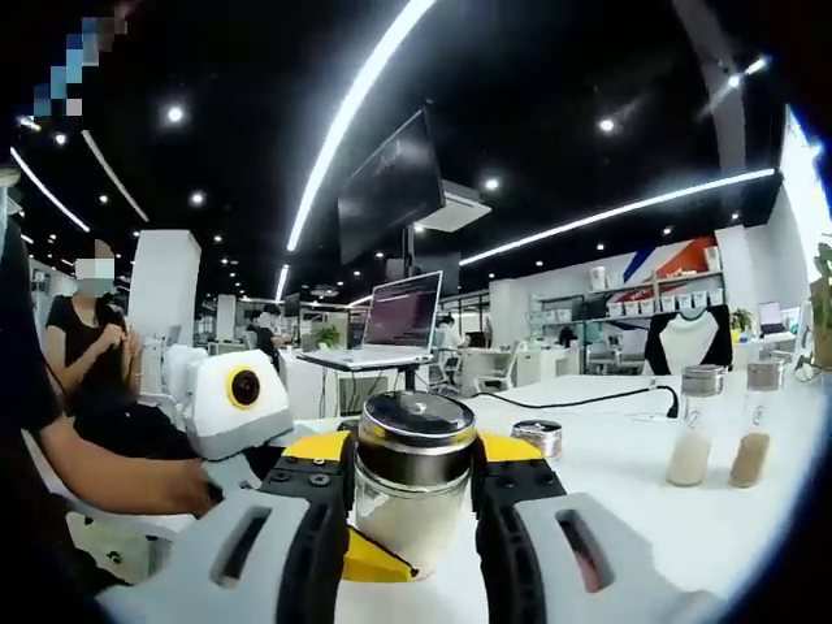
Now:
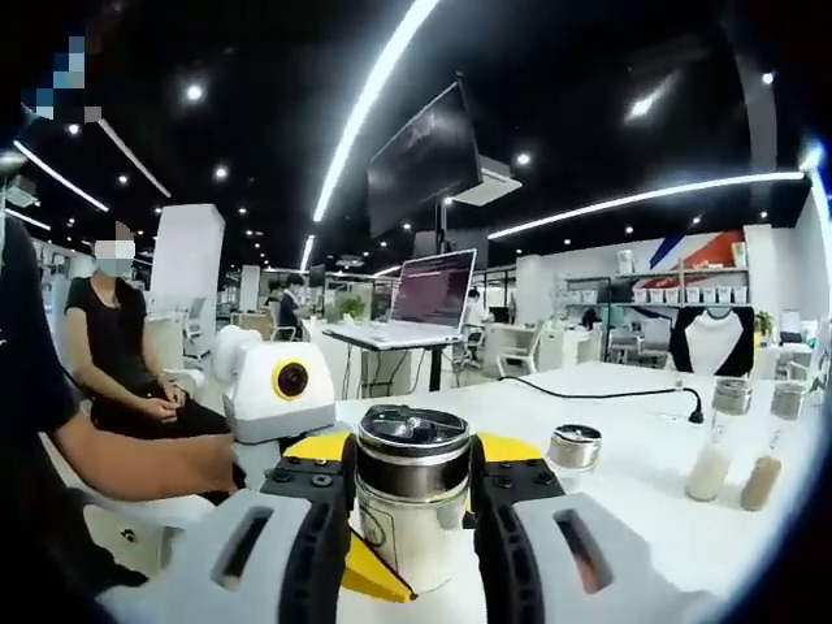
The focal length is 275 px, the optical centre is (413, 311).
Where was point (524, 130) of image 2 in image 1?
[493, 155]
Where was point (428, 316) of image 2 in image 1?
[399, 338]
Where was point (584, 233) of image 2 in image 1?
[555, 253]
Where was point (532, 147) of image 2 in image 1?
[501, 172]
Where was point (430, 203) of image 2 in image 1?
[397, 228]
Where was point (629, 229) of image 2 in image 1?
[601, 246]
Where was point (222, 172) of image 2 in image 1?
[199, 197]
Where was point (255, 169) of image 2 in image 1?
[231, 196]
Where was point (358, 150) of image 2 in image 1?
[330, 178]
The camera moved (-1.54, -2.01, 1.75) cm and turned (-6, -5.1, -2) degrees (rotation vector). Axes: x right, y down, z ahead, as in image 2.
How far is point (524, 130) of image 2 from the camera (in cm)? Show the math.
In image 1: (493, 155)
Lens distortion: too large to triangulate
Depth by eye ≈ 238.9 cm
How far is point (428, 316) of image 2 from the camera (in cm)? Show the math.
In image 1: (399, 338)
Lens distortion: small
Without the rotation = (399, 338) rotated by (6, 5.1, 2) degrees = (423, 309)
Parallax in y = 309 - 316 = -7 px, too small to triangulate
Depth by eye ≈ 81.5 cm
